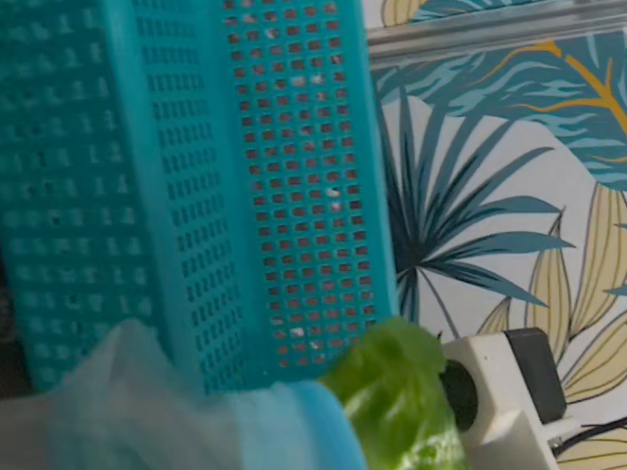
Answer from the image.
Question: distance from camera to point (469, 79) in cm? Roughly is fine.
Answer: ~80 centimetres.

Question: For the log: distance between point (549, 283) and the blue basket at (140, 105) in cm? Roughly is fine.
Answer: ~60 centimetres.

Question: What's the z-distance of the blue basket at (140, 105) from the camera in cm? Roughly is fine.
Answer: ~22 centimetres.

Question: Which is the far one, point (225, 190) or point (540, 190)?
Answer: Point (540, 190).

